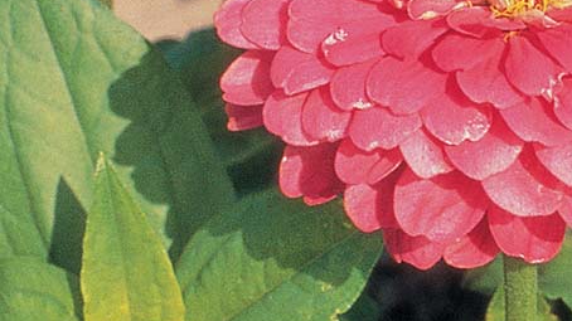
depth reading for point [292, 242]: 42.1 centimeters
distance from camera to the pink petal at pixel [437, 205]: 36.9 centimeters
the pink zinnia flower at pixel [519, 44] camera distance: 37.0 centimeters
